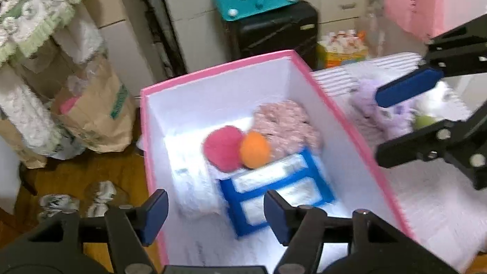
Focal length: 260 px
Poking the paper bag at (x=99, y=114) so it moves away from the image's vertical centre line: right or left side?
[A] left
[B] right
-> B
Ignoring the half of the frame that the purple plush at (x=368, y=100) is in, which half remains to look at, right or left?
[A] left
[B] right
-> A
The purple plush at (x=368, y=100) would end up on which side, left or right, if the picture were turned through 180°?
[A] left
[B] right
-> A
